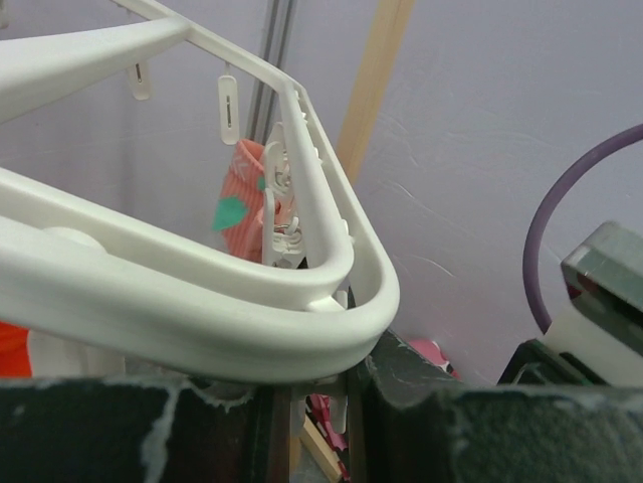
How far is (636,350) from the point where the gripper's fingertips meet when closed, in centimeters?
11.8

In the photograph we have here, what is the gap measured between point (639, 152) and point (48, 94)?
525 millimetres

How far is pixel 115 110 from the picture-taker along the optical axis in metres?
0.52

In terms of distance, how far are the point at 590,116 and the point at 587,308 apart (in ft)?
1.26

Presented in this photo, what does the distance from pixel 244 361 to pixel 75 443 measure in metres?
0.04

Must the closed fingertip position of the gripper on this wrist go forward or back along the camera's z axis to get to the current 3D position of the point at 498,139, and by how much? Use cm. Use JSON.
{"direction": "forward", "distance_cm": 37.3}

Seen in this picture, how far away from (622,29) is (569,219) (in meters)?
0.20

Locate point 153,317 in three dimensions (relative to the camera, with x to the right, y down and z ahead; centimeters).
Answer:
(-2.5, 1.1, 6.6)

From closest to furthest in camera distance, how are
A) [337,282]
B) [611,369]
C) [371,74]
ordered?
[337,282] < [611,369] < [371,74]

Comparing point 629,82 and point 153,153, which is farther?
point 153,153

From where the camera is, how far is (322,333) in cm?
7.3

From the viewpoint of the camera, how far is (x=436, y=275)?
631 millimetres

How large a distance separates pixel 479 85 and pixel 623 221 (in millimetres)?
224

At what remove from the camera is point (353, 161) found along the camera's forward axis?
1.249 feet

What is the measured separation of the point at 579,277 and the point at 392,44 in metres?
0.24

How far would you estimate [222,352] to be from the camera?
0.07m

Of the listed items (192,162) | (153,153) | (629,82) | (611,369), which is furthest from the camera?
(192,162)

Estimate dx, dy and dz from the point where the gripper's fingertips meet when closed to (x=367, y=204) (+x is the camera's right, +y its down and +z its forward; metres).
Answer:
(0.069, -0.075, 0.510)

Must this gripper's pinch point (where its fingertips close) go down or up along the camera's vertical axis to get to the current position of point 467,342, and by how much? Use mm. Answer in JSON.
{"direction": "down", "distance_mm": 130}

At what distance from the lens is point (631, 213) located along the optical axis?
46.8 centimetres

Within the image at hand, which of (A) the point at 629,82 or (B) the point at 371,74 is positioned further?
(A) the point at 629,82

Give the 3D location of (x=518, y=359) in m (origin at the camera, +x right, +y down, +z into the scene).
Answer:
(0.083, 0.049, 0.180)

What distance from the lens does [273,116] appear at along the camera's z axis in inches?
27.66

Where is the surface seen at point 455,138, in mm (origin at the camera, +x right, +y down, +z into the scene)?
(171, -131, 551)

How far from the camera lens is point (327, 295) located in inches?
3.52

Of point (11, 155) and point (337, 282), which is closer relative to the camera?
point (337, 282)

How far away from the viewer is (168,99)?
56.7 cm
